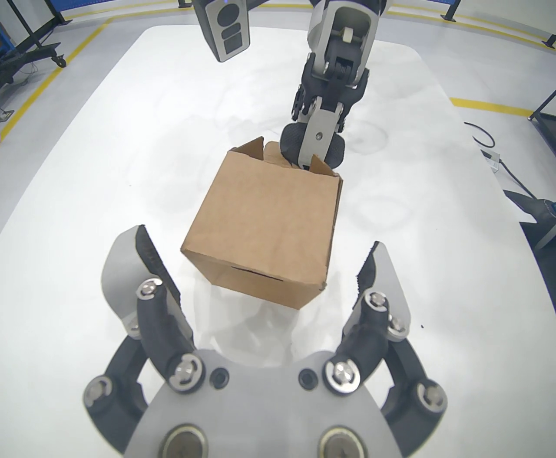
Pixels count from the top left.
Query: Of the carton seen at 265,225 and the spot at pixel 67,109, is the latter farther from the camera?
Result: yes
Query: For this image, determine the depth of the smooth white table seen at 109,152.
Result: 0.253 m
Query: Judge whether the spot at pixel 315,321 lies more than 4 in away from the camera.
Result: yes
